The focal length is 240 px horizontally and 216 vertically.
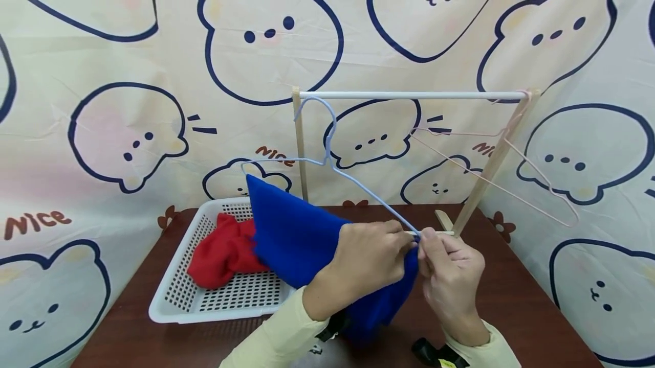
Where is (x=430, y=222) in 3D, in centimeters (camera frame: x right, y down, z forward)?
(31.0, 13.4, 78.4)

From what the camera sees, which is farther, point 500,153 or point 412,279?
point 500,153

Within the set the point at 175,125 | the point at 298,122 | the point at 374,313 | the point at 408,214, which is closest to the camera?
the point at 374,313

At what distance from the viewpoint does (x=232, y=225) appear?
63.8 centimetres

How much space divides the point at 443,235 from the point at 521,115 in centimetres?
34.8

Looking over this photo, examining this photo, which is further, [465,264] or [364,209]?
[364,209]

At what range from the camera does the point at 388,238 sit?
0.282 m

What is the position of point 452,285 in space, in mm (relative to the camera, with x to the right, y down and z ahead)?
(128, 121, 263)

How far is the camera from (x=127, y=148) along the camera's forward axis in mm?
543

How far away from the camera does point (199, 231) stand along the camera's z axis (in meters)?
0.613

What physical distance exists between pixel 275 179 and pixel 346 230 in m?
0.461

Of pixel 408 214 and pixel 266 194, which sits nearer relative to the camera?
pixel 266 194

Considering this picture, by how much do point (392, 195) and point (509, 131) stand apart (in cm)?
37.7

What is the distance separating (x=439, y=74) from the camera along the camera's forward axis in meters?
0.560

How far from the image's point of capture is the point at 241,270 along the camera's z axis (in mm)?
583

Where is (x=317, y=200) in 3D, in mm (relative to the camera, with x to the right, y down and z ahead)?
(-51, 58, 797)

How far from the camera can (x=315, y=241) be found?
17.11 inches

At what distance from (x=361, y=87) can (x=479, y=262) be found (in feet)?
1.477

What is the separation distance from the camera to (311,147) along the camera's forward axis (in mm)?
671

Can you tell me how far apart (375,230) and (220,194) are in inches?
23.41

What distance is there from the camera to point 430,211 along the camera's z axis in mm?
831

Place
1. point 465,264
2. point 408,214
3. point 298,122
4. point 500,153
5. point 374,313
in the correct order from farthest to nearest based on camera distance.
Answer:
1. point 408,214
2. point 500,153
3. point 298,122
4. point 374,313
5. point 465,264

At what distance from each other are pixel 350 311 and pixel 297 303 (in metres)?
0.075
